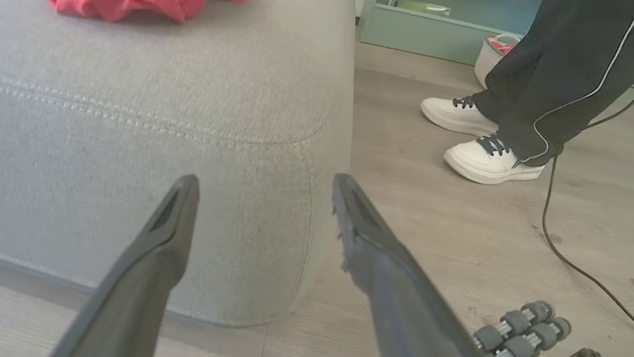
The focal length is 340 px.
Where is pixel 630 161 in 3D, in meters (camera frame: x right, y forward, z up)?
(1.015, 1.192, 0.056)

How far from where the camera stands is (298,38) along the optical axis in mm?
363

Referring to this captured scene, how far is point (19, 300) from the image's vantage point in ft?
1.394

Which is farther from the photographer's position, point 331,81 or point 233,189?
point 331,81

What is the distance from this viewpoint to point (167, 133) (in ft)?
0.797

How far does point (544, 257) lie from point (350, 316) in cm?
46.3

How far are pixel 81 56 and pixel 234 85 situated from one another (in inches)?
5.06

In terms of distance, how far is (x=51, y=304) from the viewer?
0.434 m

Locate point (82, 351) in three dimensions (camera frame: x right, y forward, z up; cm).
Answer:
(-3.9, 5.5, -2.9)

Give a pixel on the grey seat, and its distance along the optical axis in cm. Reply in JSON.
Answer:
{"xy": [110, 84], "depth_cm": 24.2}

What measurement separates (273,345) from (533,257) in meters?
0.563

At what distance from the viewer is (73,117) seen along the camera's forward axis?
235mm

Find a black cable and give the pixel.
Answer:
(584, 272)

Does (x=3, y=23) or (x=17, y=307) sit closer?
(x=3, y=23)

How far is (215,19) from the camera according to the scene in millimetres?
329

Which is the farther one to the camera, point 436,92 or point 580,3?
point 436,92

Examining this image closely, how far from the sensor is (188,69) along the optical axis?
10.44 inches

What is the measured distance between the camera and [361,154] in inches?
34.23

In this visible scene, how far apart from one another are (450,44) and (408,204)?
1.060 metres
